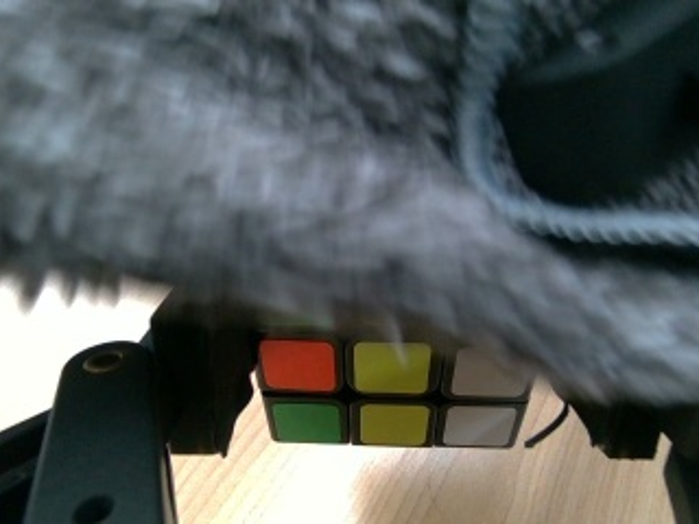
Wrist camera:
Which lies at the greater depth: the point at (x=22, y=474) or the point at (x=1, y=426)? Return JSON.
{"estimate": "point at (x=1, y=426)"}
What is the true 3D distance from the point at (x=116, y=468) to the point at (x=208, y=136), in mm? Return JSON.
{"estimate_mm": 41}
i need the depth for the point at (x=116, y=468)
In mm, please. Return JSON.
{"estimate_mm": 54}
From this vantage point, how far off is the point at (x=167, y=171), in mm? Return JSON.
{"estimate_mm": 60}
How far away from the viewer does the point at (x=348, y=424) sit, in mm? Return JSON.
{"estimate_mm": 107}
